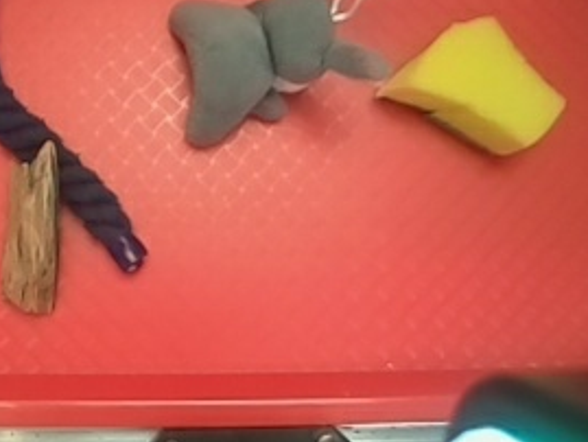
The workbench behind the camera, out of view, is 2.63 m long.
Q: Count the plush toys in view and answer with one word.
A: One
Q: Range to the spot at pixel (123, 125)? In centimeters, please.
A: 28.9 centimetres
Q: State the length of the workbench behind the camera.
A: 2.63 m
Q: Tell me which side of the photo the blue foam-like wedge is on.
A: The foam-like wedge is yellow, not blue, and it's on the right side.
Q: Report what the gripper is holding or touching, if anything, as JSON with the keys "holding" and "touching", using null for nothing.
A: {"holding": null, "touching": null}
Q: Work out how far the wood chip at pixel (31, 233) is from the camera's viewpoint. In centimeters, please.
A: 25.9 centimetres
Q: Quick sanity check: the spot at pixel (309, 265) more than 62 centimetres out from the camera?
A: no
